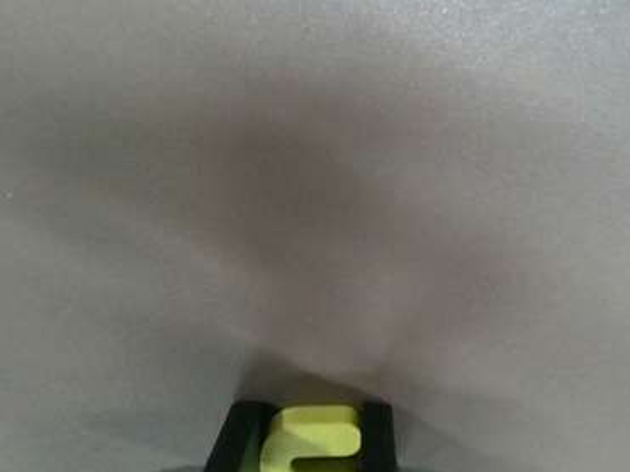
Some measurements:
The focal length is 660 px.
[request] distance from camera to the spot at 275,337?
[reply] approximately 154 millimetres
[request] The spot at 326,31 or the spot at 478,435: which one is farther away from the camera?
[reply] the spot at 478,435
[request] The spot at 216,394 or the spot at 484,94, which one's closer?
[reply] the spot at 484,94
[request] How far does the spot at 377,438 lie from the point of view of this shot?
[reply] approximately 140 millimetres
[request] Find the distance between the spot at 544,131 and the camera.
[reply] approximately 138 millimetres
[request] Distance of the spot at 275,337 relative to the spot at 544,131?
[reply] approximately 76 millimetres
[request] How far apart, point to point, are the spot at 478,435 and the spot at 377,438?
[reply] approximately 34 millimetres
